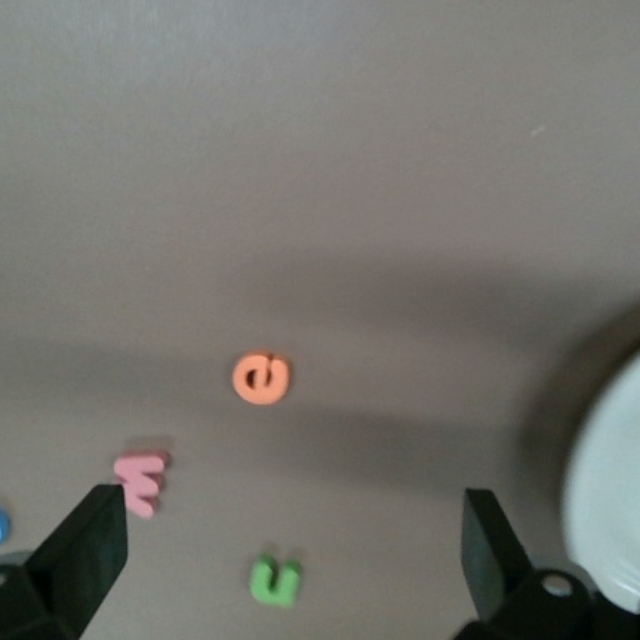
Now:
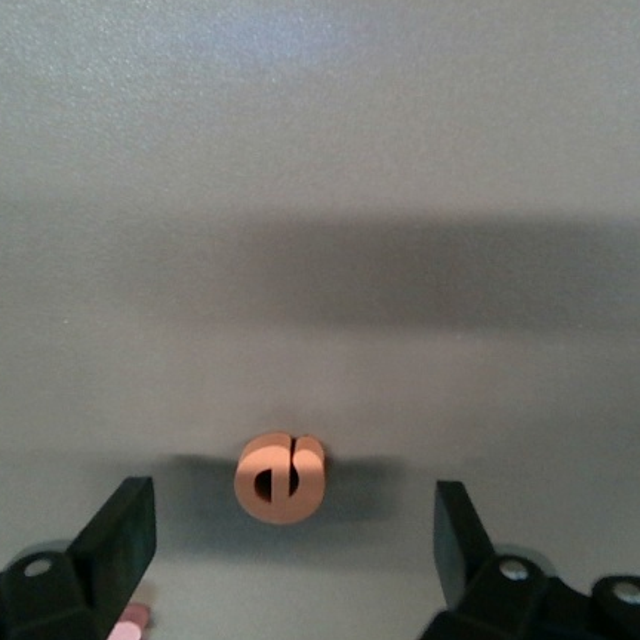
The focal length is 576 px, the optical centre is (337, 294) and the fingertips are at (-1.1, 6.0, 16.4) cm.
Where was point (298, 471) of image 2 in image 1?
[271, 371]
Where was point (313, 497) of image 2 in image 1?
[279, 388]
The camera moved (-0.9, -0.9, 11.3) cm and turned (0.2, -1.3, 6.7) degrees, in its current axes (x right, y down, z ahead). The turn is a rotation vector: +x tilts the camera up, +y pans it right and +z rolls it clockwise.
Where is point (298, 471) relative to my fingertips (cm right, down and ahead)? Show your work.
In image 1: (271, 371)
Lens distortion: small
Corrected for the turn = (271, 371) rotated by (-0.2, 1.3, -6.7) degrees = (294, 379)
Parallax in y = 379 − 471 = -92 px
Pixels from centre = 379 − 294 = 85 px
Depth = (focal length × move down − pixels from centre × move ahead) / parallax = (576 × (-0.9) − 85 × 11.3) / (-92) = (-518.4 − 960.5) / (-92) = -1478.9 / (-92) = 16.1 cm
Right of the camera = (x − centre x) × depth / focal length = (298 − 337) × 16.1 / 576 = -1.1 cm
Down from the camera = (y − centre y) × depth / focal length = (471 − 294) × 16.1 / 576 = 4.9 cm
From the fingertips = (right, down, depth) − fingertips = (-1.1, 4.9, 16.1) − (-1.1, 6.0, 16.4) = (0.0, -1.1, -0.3) cm
Between the fingers? maybe
